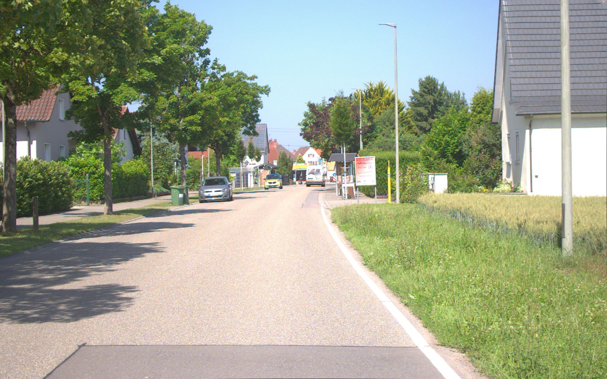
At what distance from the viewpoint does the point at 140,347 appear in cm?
929

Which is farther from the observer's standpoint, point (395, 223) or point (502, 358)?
point (395, 223)

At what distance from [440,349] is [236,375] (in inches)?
85.5

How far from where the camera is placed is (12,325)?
10823mm

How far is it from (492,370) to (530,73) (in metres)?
42.1

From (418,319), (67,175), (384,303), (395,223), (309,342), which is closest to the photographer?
(309,342)

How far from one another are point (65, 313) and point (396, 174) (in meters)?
47.7

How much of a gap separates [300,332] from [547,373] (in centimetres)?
342

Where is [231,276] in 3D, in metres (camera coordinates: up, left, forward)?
(-1.31, 1.01, 15.63)

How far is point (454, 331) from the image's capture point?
32.6 feet

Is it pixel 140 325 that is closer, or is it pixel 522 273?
pixel 140 325

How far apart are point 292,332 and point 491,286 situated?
2916 mm

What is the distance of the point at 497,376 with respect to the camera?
25.5ft

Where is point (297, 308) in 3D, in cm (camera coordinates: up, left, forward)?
(-135, 4, 1205)

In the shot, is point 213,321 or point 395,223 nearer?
point 213,321

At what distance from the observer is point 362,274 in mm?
16272

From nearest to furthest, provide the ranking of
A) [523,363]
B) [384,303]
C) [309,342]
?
1. [523,363]
2. [309,342]
3. [384,303]

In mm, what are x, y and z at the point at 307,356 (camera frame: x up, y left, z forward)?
(-1428, -52, 9104)

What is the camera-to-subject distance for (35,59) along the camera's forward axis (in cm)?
2499

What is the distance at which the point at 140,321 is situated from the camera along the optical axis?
10877 millimetres

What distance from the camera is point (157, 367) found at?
8.45 meters

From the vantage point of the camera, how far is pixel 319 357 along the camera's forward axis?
29.3ft

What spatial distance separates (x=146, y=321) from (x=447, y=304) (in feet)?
10.4
